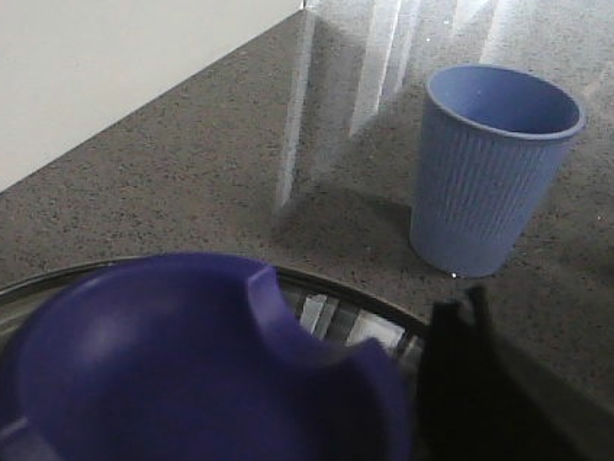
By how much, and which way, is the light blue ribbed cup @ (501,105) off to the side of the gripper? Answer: right: 17.1 centimetres
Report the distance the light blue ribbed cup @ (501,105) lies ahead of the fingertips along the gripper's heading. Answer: 29.9 centimetres
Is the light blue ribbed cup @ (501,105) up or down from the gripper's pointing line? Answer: down
